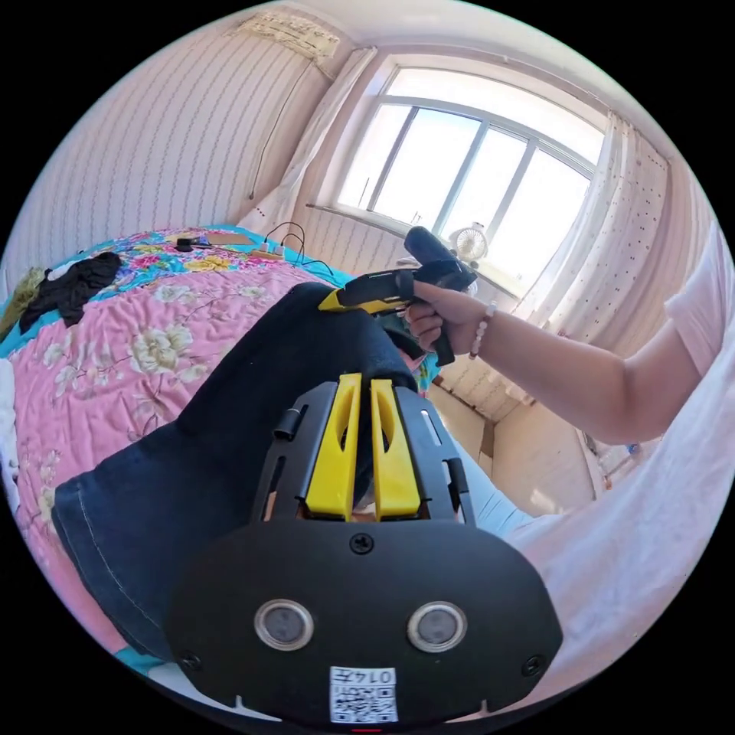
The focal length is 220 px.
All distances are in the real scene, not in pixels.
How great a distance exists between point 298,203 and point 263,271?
1.367 metres

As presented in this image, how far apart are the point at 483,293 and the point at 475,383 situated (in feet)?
2.239

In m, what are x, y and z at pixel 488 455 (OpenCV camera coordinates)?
(0.853, 0.584, 1.377)

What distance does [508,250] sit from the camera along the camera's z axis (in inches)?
49.01

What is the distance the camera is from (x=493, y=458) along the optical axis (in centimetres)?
137.0

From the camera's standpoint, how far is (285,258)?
1030 millimetres

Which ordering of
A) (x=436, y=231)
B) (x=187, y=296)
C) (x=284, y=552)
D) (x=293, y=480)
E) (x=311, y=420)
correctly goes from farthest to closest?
(x=436, y=231) > (x=187, y=296) > (x=311, y=420) > (x=293, y=480) > (x=284, y=552)

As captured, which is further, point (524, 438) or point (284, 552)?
point (524, 438)

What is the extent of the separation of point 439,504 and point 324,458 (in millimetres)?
43

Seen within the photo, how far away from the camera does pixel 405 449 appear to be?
0.080 m

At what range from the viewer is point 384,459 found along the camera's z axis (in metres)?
0.076

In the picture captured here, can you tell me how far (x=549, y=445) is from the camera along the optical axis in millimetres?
895

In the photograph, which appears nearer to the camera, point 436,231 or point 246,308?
point 246,308

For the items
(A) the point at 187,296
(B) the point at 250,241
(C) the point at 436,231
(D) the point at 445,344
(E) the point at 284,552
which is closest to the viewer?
(E) the point at 284,552

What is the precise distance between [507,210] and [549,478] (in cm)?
172.6

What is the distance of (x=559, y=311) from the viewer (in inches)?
39.46

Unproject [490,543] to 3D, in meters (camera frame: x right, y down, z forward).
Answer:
(0.033, 0.046, 0.043)

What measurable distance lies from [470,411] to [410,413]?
178.3 cm

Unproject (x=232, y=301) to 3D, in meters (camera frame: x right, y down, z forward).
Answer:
(-0.423, -0.225, 0.557)

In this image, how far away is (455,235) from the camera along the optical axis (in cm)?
126.3

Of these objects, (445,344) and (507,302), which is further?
(507,302)

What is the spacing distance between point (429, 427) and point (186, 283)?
33.22 inches

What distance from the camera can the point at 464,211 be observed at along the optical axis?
1.252 metres
